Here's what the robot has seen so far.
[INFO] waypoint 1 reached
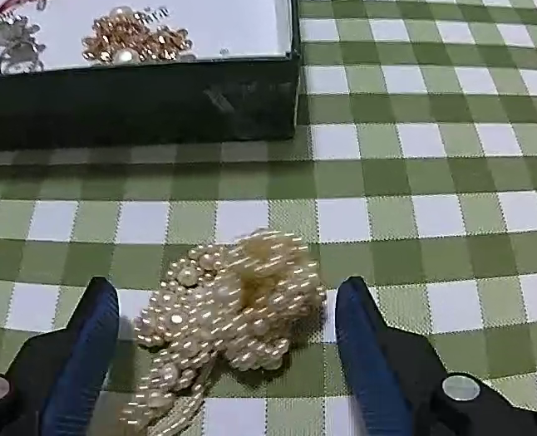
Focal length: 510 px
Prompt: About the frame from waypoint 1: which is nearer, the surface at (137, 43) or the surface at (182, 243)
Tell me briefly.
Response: Should be the surface at (182, 243).

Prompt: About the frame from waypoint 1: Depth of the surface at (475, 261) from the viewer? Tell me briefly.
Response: About 0.138 metres from the camera.

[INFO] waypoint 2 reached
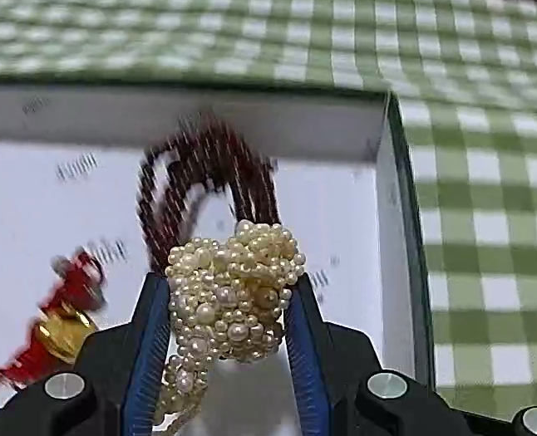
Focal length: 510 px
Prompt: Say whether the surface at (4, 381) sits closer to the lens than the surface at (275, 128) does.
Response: yes

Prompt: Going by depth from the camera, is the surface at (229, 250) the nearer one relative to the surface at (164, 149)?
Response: yes

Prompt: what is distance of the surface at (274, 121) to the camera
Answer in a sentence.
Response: I'd say 0.198 metres.

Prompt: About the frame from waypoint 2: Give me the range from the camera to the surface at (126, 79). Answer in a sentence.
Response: I'd say 0.194 metres.

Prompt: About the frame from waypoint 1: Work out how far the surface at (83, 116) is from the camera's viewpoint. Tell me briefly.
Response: Close to 0.147 metres.

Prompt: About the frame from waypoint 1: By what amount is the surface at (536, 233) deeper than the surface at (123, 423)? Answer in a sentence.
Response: The surface at (536, 233) is farther by 0.030 metres.

